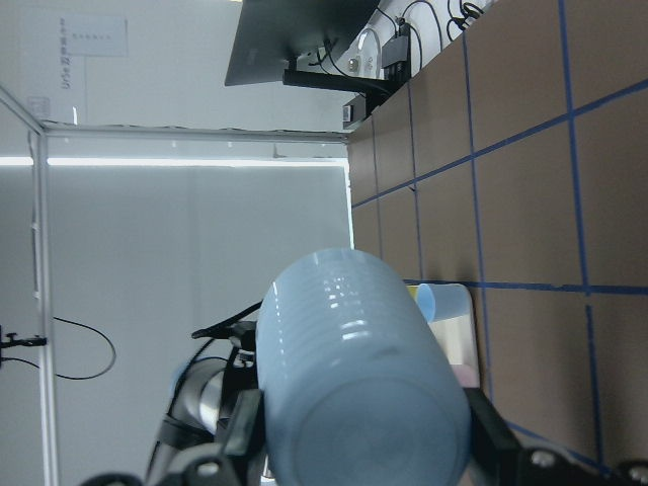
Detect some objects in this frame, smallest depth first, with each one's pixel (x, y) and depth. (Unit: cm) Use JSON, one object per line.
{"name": "black monitor", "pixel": [273, 36], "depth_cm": 115.2}
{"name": "white paper sign", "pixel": [53, 79], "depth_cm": 242.3}
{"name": "white paper sign", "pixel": [87, 34], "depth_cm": 246.8}

